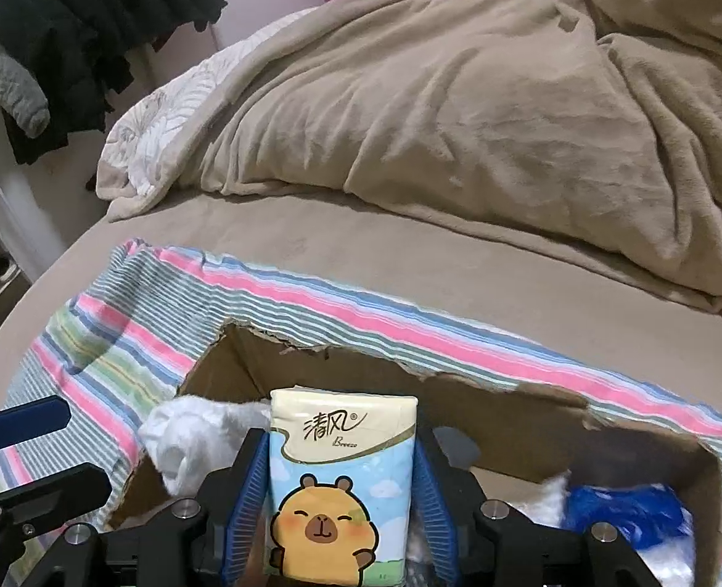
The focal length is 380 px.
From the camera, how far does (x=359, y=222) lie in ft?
1.32

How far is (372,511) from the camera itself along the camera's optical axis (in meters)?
0.10

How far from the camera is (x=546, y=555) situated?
60 mm

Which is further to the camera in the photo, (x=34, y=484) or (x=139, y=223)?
(x=139, y=223)

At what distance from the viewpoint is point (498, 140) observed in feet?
1.00

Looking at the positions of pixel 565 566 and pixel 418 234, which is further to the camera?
pixel 418 234

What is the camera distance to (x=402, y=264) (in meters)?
0.35

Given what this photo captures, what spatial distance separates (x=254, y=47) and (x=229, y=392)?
538 mm

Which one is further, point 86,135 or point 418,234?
point 86,135

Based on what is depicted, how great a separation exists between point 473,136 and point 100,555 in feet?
1.19

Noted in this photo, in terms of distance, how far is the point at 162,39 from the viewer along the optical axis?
118.9cm

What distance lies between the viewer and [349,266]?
35.5 centimetres

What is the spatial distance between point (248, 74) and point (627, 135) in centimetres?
47.1

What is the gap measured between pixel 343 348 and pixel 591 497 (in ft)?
0.44

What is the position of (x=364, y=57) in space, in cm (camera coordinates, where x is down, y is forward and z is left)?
(-29.8, 41.3, -0.8)

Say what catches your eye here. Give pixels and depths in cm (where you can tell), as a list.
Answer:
- blue packet [629,514]
- tissue pack [340,486]: 10.3 cm
- open cardboard box [246,366]: 20.7 cm

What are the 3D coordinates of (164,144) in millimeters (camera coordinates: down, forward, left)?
(-246, 513, 304)

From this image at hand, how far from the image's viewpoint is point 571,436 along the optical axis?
132mm
